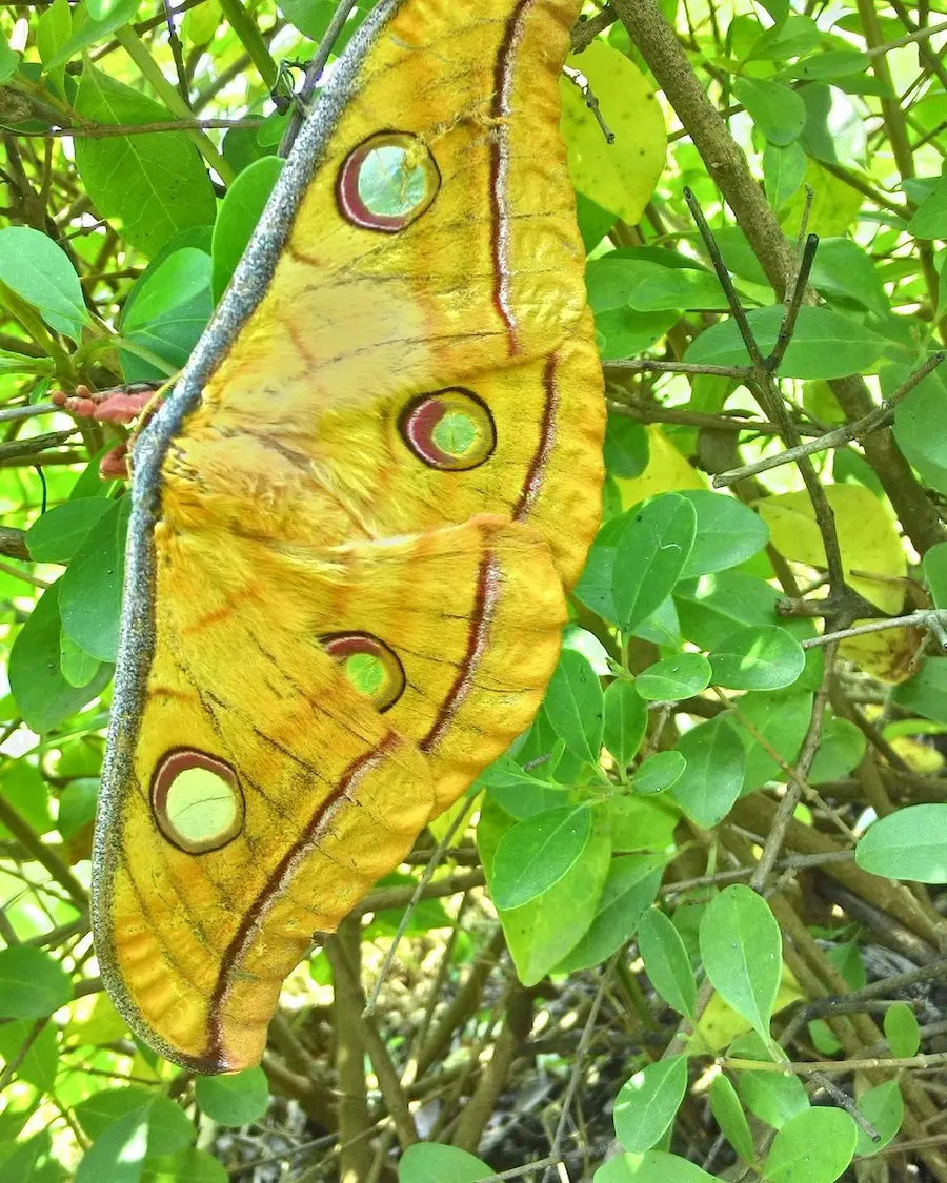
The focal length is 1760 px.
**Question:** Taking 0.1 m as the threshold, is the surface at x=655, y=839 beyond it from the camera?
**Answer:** yep

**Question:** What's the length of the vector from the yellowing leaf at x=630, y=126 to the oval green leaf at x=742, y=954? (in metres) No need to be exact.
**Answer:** approximately 0.12 m

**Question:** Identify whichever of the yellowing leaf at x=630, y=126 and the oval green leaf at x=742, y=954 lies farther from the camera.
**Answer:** the yellowing leaf

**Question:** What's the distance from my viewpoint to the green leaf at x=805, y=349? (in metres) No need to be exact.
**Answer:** approximately 0.24 m

